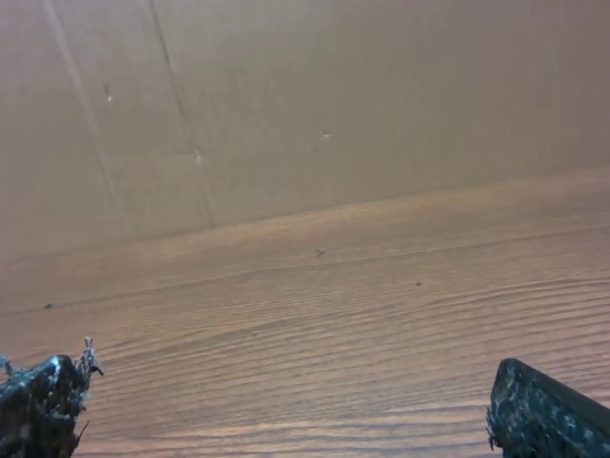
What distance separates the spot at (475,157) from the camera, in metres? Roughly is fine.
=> 0.61 metres
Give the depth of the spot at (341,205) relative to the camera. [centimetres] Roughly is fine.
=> 64 centimetres
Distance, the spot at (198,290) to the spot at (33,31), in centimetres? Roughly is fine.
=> 42 centimetres
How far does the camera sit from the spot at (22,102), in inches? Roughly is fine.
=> 23 inches
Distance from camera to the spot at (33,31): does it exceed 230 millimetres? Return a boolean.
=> true
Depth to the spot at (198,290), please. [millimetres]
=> 489 millimetres
